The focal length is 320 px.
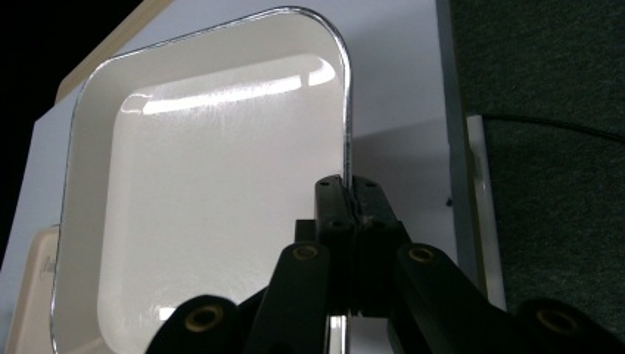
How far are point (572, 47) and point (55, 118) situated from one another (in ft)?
3.42

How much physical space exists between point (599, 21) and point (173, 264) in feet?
3.03

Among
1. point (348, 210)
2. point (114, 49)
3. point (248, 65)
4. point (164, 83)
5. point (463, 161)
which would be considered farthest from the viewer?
point (114, 49)

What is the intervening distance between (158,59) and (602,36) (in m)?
0.88

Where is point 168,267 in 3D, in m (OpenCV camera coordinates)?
(-0.089, 0.056, 0.197)

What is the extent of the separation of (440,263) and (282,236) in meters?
0.11

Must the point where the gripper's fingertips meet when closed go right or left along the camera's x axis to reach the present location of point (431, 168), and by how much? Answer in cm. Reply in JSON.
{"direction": "right", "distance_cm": 4.4}

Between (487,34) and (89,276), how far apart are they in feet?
3.11

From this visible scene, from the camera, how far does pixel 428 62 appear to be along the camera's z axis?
0.15 m

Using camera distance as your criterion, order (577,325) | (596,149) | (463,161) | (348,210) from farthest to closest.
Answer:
(596,149) > (463,161) > (348,210) > (577,325)

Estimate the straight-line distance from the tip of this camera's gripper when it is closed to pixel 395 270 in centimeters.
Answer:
4.6

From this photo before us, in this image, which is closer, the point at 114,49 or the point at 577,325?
the point at 577,325

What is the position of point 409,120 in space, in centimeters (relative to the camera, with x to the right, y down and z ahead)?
(4.7, -2.7, 15.4)

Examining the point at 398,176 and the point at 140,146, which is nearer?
the point at 398,176

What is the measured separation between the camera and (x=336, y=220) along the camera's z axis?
81 mm

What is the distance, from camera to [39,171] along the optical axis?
0.56m

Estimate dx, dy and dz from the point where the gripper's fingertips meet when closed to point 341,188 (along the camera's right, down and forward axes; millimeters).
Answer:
(1, -3, -7)

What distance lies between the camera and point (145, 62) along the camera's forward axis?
20.2 cm

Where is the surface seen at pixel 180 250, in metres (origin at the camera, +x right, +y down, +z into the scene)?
(-0.081, 0.045, 0.197)

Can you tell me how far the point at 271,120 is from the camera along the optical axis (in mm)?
184

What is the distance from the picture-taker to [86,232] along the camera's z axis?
8.40 inches

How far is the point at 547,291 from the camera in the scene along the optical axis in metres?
0.66

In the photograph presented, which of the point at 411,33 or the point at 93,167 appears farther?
the point at 93,167

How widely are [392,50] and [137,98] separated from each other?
0.18 m

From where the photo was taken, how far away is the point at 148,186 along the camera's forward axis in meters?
0.22

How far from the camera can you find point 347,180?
10.7 centimetres

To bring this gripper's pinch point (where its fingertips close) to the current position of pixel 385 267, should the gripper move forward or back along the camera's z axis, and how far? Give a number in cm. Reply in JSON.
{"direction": "back", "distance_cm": 3.7}
